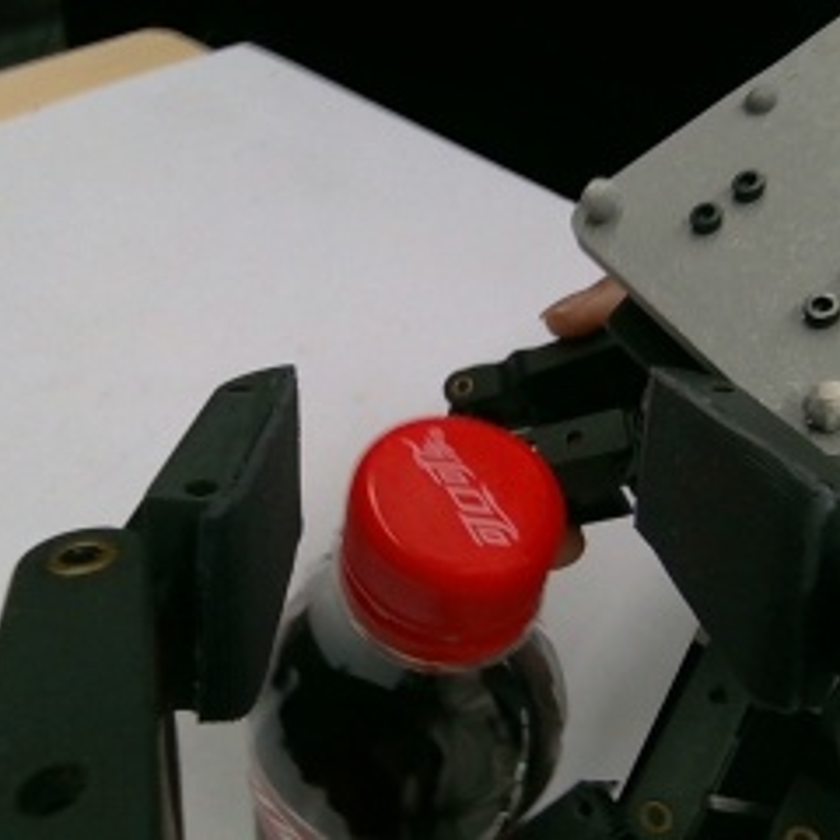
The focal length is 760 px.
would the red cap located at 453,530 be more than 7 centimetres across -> no
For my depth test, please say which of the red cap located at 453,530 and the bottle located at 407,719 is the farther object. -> the bottle
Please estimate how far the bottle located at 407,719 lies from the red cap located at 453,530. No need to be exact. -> 0.04 metres
